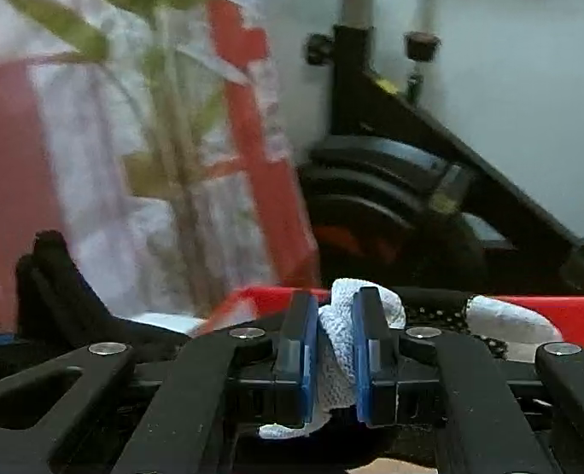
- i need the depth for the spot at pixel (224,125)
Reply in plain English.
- Looking through the camera, the spot at pixel (224,125) is about 83.3 cm away.
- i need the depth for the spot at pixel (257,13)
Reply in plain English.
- Looking through the camera, the spot at pixel (257,13) is about 86.2 cm away.
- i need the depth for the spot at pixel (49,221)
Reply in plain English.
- Looking through the camera, the spot at pixel (49,221) is about 63.1 cm away.
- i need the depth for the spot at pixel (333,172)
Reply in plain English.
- Looking through the camera, the spot at pixel (333,172) is about 103.7 cm away.
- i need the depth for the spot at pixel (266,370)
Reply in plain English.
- Looking through the camera, the spot at pixel (266,370) is about 9.8 cm away.
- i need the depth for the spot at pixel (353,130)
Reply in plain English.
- Looking through the camera, the spot at pixel (353,130) is about 101.1 cm away.
